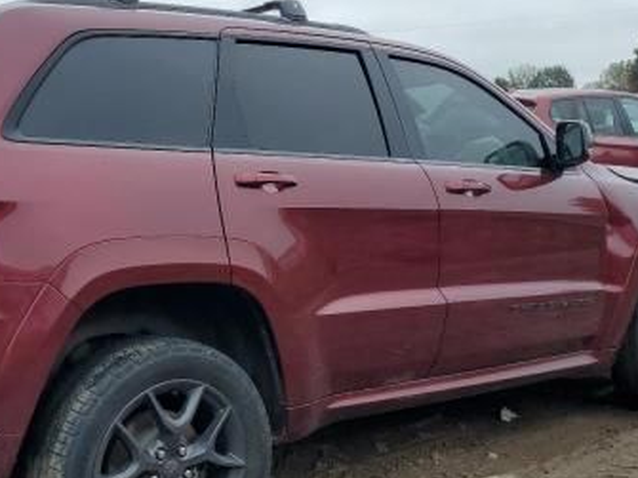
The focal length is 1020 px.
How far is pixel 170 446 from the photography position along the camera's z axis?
9.85ft

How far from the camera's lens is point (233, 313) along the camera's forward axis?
3.37 m

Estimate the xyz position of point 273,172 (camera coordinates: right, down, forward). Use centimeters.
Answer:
(-15, -22, 337)

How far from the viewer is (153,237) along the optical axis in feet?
9.76

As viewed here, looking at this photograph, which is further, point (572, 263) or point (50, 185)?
point (572, 263)

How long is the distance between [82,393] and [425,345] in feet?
4.87

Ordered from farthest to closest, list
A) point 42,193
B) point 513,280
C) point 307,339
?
point 513,280 > point 307,339 > point 42,193

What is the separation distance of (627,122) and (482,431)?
857cm

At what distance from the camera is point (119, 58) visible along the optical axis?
3.18m

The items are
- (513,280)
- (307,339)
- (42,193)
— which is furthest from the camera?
(513,280)

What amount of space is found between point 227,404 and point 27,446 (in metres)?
0.62

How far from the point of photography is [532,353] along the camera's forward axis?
4430 millimetres

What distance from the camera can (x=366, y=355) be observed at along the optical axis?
3.64 meters

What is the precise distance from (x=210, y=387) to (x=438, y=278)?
3.88 ft

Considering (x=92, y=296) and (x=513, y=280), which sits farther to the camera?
(x=513, y=280)

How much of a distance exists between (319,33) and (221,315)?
1.16 m

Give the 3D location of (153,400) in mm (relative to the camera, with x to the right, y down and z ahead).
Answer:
(-485, 474, 2956)

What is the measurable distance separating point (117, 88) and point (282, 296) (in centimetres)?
84

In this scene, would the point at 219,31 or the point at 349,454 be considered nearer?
the point at 219,31

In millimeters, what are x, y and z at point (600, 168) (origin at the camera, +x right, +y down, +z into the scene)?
(1321, -330, 4998)

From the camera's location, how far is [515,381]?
4351mm

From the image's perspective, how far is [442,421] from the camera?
4.92 meters

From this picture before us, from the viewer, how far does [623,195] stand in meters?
4.92
